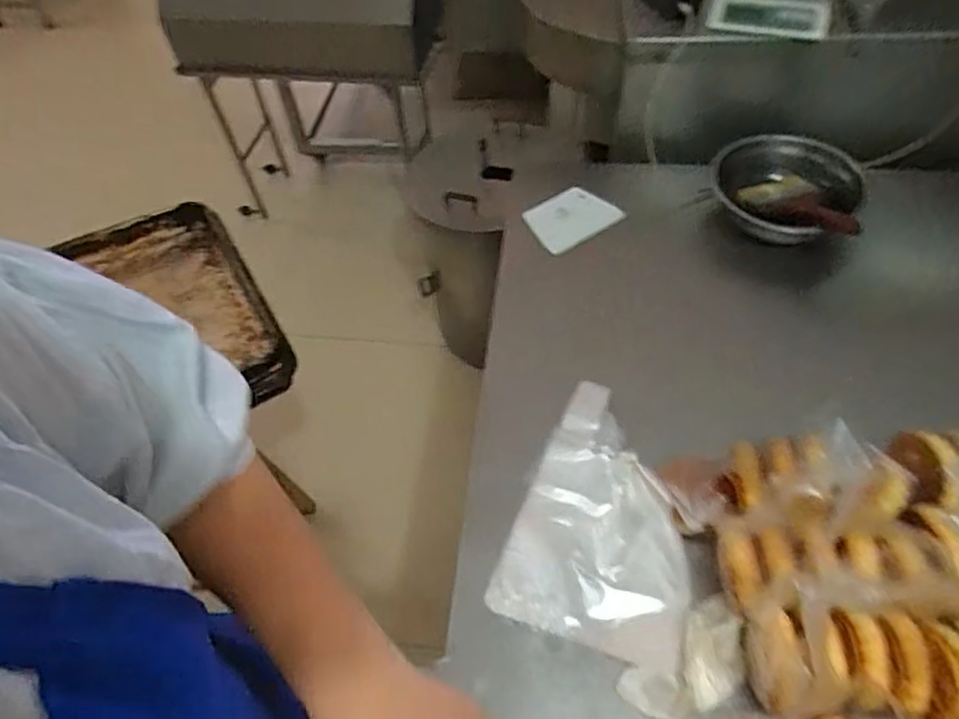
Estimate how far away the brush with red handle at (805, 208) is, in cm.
87.1
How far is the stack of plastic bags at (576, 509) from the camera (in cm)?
63.9
